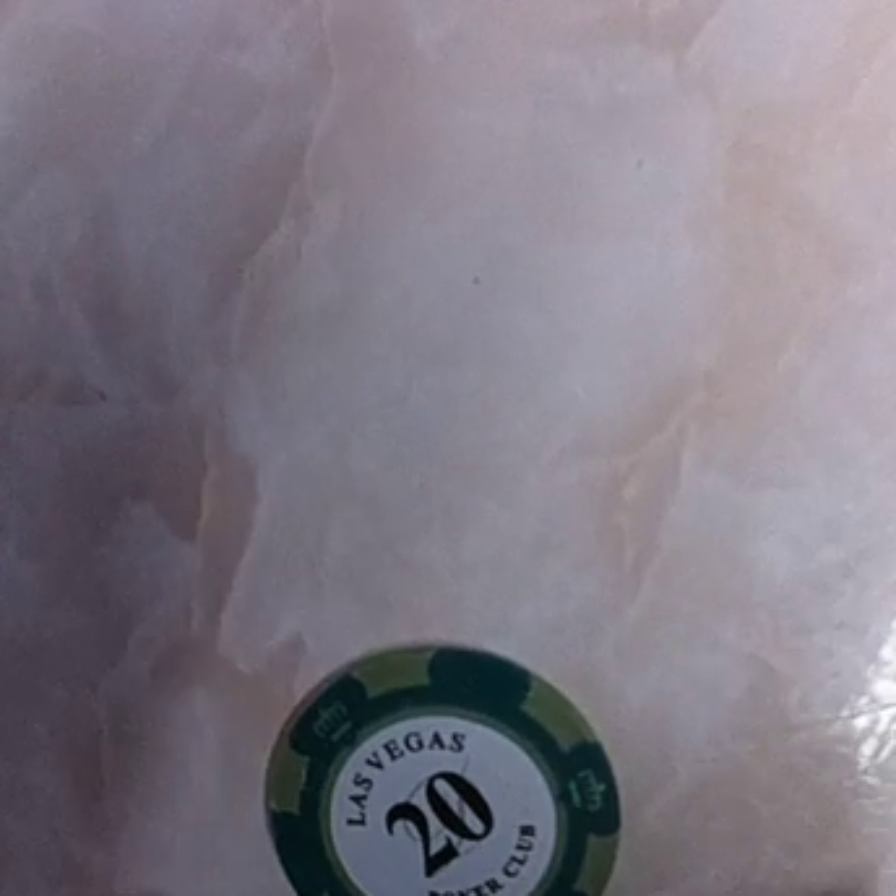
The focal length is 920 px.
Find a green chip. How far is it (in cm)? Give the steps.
Position in the image: (446, 816)
Edges: (269, 811), (618, 811)
Apparent size = 618 - 269 = 349 px
True size ≈ 4.1 cm
Distance = focal length × true size / apparent size = 920 × 4.1 / 349 = 10.8 cm
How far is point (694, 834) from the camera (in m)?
0.101
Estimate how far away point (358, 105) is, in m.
0.100
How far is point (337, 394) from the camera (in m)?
0.101
